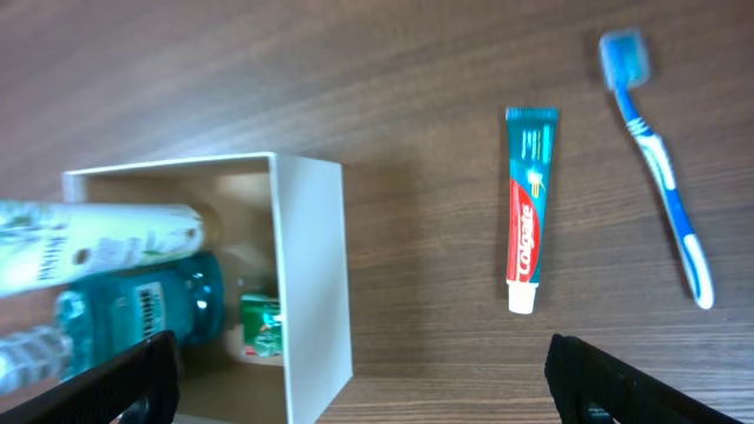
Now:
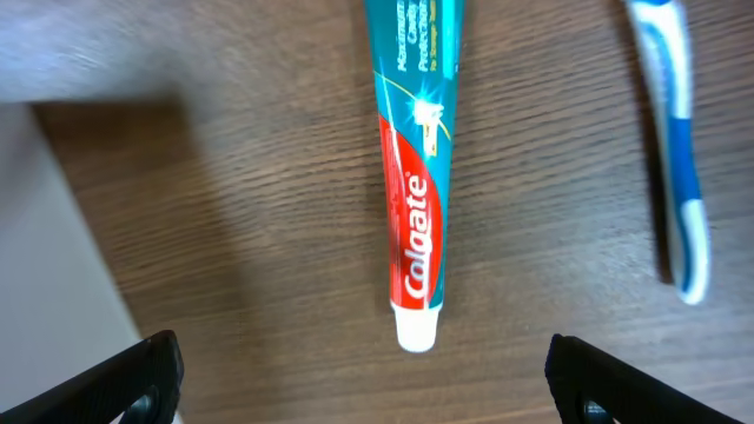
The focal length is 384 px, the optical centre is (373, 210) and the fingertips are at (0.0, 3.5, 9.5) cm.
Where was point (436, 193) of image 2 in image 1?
[537, 216]
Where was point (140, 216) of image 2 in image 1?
[373, 224]
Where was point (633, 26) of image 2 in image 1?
[639, 146]
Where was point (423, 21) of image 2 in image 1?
[534, 139]
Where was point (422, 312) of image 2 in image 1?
[526, 284]
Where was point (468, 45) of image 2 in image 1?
[556, 151]
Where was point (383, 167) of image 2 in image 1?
[509, 203]
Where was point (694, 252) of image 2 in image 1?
[698, 272]
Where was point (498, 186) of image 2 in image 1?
[573, 223]
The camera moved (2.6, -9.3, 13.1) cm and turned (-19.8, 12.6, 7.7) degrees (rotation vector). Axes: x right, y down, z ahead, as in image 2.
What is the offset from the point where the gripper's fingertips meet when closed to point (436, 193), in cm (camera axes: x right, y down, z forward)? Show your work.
In image 1: (537, 216)
Lens distortion: small
With the camera's turn undone = (537, 216) rotated by (19.8, -12.6, -7.7) degrees = (441, 66)
Shift in y = 66 − 193 = -127 px
Pixels from centre = 66 − 210 = -144 px
Depth = (focal length × move down − pixels from centre × move ahead) ÷ shift = (384 × (-9.3) − (-144) × 13.1) ÷ (-127) = (-3571.2 − (-1886.4)) ÷ (-127) = -1684.8 ÷ (-127) = 13.3 cm
Right of the camera = (x − centre x) × depth ÷ focal length = (436 − 373) × 13.3 ÷ 384 = 2.2 cm
Down from the camera = (y − centre y) × depth ÷ focal length = (193 − 210) × 13.3 ÷ 384 = -0.6 cm
Offset = (right, down, depth) − fingertips = (2.2, -0.6, 13.3) − (0.0, 3.5, 9.5) = (2.2, -4.1, 3.8) cm
Between the fingers? no
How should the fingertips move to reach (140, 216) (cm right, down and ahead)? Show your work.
In image 1: (373, 224)
Lens distortion: small
With the camera's turn undone = (373, 224) rotated by (19.8, -12.6, -7.7) degrees = (277, 92)
Shift in x = 277 − 140 = 137 px
Pixels from centre = 277 − 373 = -96 px
Depth = (focal length × move right − pixels from centre × move ahead) ÷ shift = (384 × 2.6 − (-96) × 13.1) ÷ 137 = (998.4 − (-1257.6)) ÷ 137 = 2256 ÷ 137 = 16.5 cm
Right of the camera = (x − centre x) × depth ÷ focal length = (140 − 373) × 16.5 ÷ 384 = -10.0 cm
Down from the camera = (y − centre y) × depth ÷ focal length = (216 − 210) × 16.5 ÷ 384 = 0.3 cm
Offset = (right, down, depth) − fingertips = (-10.0, 0.3, 16.5) − (0.0, 3.5, 9.5) = (-10.0, -3.2, 7.0) cm
Between the fingers? no
